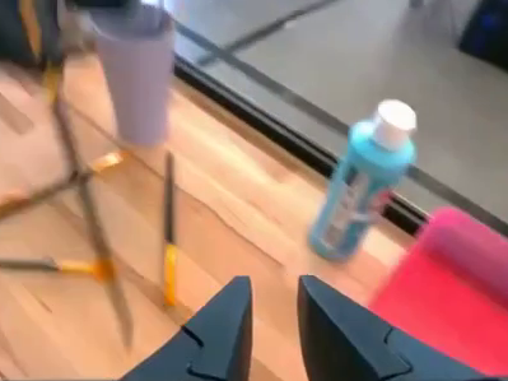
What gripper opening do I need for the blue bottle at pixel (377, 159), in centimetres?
~4.5 cm
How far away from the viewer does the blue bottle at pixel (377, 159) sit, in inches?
~12.0 in
